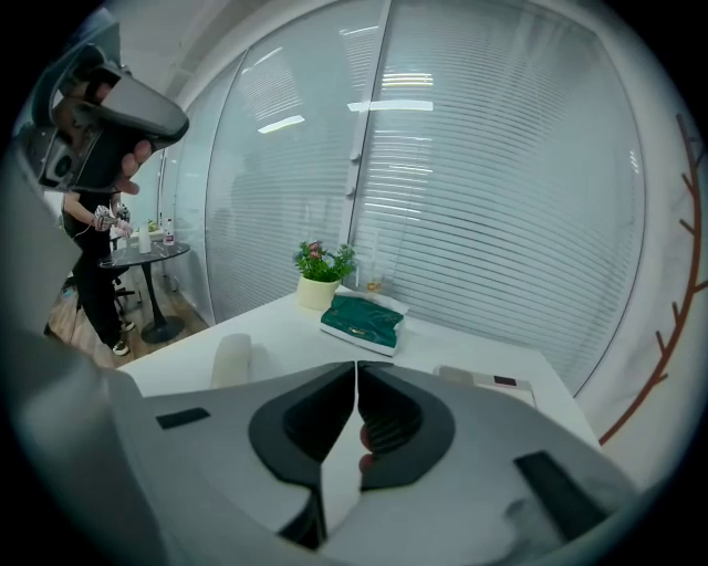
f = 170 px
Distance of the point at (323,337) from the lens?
roughly 33 centimeters
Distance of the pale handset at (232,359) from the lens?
roughly 21 centimeters
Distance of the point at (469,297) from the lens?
roughly 42 centimeters
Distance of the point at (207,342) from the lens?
roughly 24 centimeters
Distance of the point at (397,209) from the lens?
roughly 45 centimeters
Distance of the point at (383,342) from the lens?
roughly 30 centimeters
